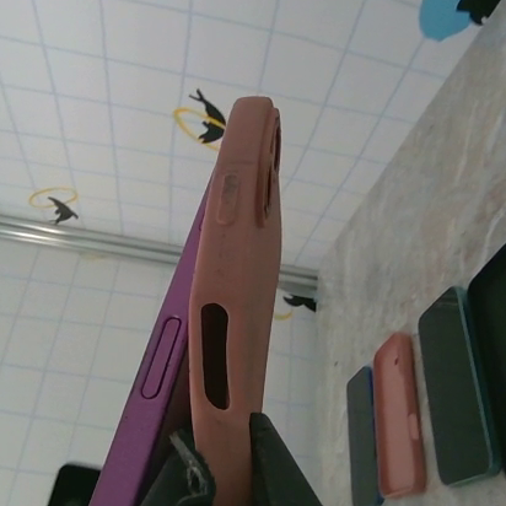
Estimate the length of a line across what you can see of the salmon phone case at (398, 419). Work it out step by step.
Actual span ≈ 15.1 cm
Opposite edges: (394, 333), (403, 495)
Span in pixels = √((403 − 394)² + (495 − 333)²) = 162 px
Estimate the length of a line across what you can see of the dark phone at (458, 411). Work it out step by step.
Actual span ≈ 14.5 cm
Opposite edges: (440, 297), (470, 480)
Span in pixels = √((470 − 440)² + (480 − 297)²) = 185 px
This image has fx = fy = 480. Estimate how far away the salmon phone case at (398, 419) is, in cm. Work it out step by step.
Depth = focal length × actual span / span in pixels = 480 × 15.1 / 162 = 44.7 cm
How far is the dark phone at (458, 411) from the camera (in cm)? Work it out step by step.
Depth = focal length × actual span / span in pixels = 480 × 14.5 / 185 = 37.6 cm
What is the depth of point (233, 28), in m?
0.501
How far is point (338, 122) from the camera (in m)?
0.595
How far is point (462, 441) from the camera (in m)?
0.350
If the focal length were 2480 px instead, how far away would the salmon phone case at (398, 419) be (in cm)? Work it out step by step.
Depth = focal length × actual span / span in pixels = 2480 × 15.1 / 162 = 231.2 cm
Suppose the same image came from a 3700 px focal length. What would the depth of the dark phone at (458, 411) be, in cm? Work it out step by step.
Depth = focal length × actual span / span in pixels = 3700 × 14.5 / 185 = 290.0 cm
